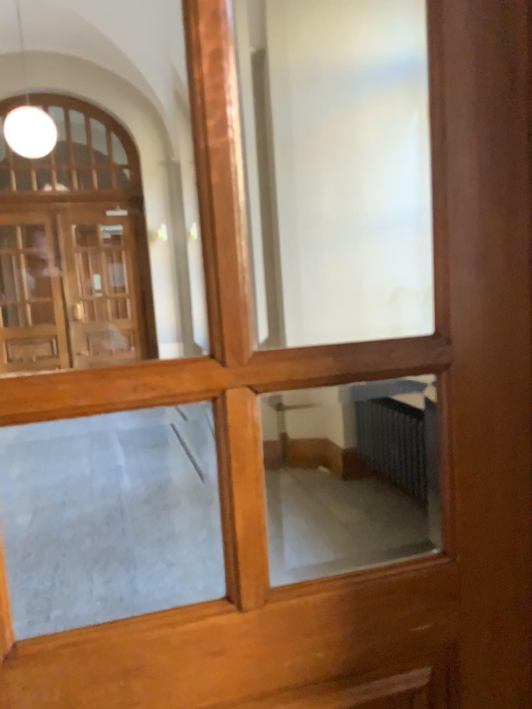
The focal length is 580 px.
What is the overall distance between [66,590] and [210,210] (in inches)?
113

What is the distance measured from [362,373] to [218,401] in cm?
23

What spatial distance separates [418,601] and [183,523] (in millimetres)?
2892

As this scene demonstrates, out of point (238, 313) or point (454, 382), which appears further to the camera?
point (454, 382)

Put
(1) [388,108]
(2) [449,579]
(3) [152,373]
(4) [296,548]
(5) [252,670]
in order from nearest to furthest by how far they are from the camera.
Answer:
(3) [152,373] → (5) [252,670] → (2) [449,579] → (4) [296,548] → (1) [388,108]

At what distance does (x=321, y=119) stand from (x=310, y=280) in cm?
121

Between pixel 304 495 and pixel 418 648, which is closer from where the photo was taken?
pixel 418 648

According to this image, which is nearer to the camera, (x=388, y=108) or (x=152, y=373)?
(x=152, y=373)

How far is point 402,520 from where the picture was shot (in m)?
3.54

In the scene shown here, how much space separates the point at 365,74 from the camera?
4.27 m

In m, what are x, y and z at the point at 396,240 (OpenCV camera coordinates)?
(1.01, -0.81, 4.43)

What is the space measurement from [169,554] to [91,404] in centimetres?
276

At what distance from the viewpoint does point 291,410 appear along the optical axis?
477cm

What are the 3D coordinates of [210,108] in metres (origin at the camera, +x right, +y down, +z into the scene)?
(-0.07, -0.33, 0.79)

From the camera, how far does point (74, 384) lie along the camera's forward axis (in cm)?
78

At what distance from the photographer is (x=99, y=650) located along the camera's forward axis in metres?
0.84

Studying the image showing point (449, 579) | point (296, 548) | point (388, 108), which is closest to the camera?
point (449, 579)

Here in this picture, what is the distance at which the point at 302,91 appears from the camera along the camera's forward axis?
14.3ft

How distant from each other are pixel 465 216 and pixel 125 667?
2.80 ft

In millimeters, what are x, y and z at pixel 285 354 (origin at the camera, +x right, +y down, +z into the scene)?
(32, 12, 886)

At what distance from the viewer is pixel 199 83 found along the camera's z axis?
2.62 ft

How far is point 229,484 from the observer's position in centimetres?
87

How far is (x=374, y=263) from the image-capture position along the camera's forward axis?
4.47 meters
